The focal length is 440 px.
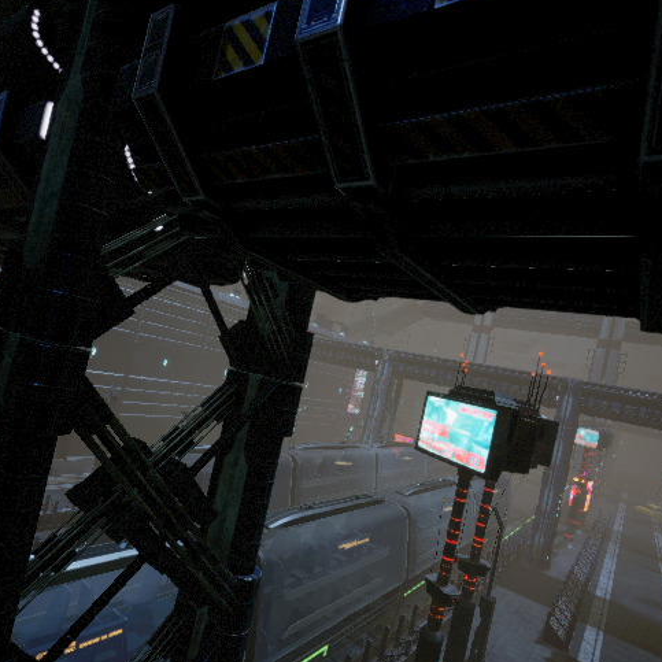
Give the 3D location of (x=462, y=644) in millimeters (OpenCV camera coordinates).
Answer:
(3558, 8498, 11123)

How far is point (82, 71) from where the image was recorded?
140 inches

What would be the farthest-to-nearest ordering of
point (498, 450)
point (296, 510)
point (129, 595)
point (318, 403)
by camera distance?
point (318, 403), point (296, 510), point (129, 595), point (498, 450)

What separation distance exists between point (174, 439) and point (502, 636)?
62.6 ft

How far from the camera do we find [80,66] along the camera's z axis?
3.60 m

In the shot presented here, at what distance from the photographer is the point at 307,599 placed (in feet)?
46.2

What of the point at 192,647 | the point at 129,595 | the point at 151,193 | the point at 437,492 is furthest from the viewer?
the point at 437,492

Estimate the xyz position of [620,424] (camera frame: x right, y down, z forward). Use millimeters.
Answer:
(45060, 14711, 66080)

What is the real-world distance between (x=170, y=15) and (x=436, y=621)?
37.1 ft

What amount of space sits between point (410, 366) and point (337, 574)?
22.8 m

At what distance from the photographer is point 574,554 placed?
101ft

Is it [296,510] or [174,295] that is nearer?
[296,510]

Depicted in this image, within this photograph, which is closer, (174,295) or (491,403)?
(491,403)

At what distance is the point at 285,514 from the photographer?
12023 millimetres

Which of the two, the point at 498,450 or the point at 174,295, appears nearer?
the point at 498,450

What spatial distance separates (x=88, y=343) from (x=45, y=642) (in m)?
8.13

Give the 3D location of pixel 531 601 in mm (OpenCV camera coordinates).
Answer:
(10298, 13927, 21252)

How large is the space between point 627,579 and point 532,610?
41.8 ft

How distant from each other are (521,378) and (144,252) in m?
28.7

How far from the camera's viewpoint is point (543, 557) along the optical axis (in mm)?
26128

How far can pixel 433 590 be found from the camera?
378 inches

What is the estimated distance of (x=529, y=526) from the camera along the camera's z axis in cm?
3336

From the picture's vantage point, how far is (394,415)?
121 ft
